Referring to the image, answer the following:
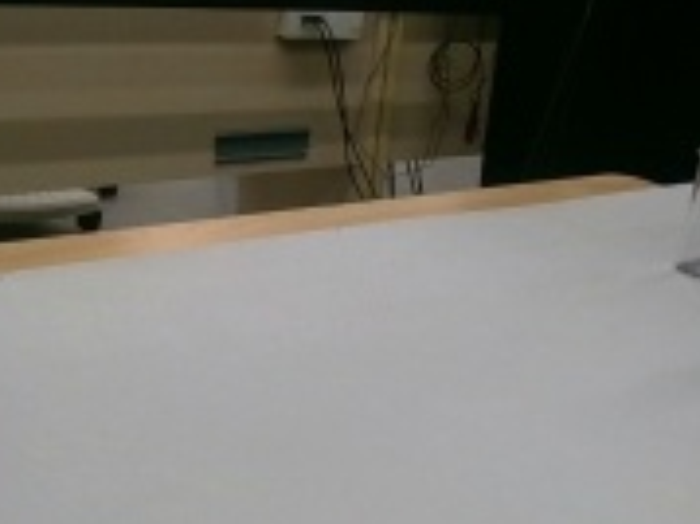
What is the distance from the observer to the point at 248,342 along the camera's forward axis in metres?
0.380

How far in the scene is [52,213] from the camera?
2057 mm

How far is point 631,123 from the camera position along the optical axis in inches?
61.11

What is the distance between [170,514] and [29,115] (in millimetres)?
1298

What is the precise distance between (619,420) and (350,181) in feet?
4.988

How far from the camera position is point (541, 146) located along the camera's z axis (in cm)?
164.7

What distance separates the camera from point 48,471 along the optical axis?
274 millimetres

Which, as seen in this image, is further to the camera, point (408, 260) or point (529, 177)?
point (529, 177)

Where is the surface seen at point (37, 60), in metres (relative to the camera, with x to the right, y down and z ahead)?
(-0.523, -0.336, 1.389)

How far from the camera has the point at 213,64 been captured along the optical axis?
1.563m

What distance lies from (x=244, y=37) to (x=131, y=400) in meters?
1.343

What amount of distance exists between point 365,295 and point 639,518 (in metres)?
0.191

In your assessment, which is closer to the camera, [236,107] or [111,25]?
[111,25]

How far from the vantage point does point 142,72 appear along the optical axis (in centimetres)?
149.6

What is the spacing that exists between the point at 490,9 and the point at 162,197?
125.4 centimetres

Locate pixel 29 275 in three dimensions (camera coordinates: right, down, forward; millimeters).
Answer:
(-164, 7, 422)

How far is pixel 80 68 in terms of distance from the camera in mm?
1432

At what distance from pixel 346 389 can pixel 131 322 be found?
0.108 metres

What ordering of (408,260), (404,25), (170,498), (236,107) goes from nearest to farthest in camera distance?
(170,498) → (408,260) → (236,107) → (404,25)

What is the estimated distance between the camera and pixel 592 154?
160.0 cm

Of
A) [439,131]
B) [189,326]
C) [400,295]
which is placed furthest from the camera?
[439,131]

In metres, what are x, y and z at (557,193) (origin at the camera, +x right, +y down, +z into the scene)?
(0.175, -0.058, 0.741)

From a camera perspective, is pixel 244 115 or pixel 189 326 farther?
pixel 244 115
